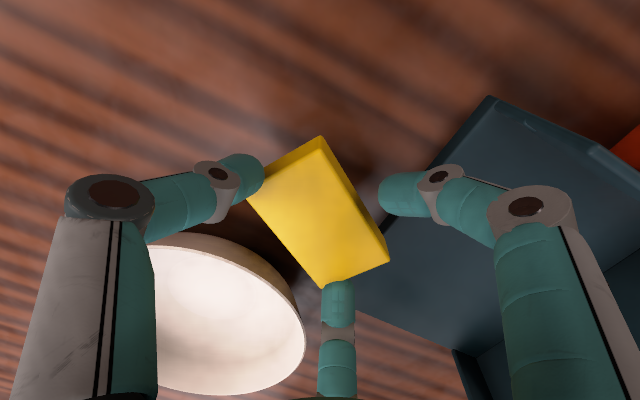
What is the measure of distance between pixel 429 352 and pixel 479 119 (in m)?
0.25

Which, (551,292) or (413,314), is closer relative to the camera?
(551,292)

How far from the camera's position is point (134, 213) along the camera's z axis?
8.5cm

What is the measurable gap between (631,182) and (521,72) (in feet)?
0.30

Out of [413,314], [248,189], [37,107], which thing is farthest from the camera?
[413,314]

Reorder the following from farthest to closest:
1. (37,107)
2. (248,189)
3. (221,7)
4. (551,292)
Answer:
1. (37,107)
2. (221,7)
3. (248,189)
4. (551,292)

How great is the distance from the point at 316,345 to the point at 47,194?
278 mm

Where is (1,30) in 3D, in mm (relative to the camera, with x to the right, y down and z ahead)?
(-187, -99, 172)

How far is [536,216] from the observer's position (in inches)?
3.27

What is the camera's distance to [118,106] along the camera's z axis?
0.19m

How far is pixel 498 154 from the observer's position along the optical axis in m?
0.18

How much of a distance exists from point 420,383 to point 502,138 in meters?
0.30

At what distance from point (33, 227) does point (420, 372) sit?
405mm

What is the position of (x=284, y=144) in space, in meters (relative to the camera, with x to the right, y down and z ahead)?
(-0.024, -0.038, 0.200)

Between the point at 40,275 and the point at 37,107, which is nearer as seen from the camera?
the point at 37,107

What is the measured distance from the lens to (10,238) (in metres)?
0.26

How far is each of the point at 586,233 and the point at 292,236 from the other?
0.686 ft

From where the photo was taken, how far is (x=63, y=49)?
6.92 inches

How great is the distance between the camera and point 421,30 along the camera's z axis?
16.3 cm

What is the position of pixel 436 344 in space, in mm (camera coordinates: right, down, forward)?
(121, 150, 305)

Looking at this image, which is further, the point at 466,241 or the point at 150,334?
the point at 466,241

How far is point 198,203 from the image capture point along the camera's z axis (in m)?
0.11

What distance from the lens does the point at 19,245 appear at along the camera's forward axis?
0.851 feet
